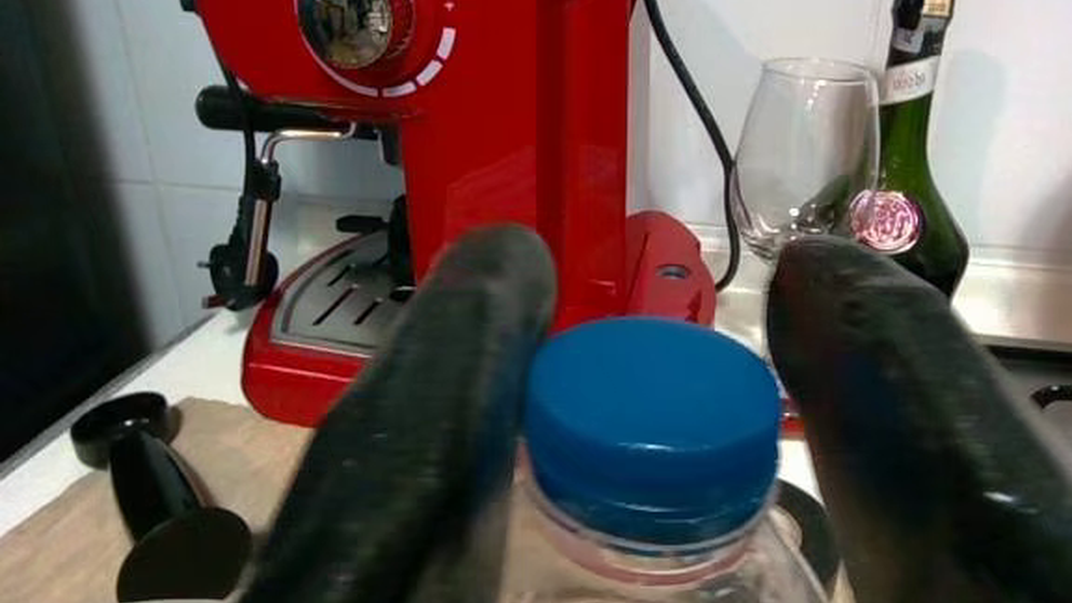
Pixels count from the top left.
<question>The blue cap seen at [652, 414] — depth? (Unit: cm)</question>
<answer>Around 7.9 cm</answer>
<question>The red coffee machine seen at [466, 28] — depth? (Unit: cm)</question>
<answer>Around 32.3 cm</answer>
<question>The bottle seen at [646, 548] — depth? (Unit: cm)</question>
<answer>Around 7.8 cm</answer>
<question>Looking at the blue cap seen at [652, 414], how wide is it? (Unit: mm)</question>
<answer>Around 27 mm</answer>
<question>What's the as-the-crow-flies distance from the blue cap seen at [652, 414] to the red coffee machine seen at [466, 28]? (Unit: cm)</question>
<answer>Around 26.8 cm</answer>
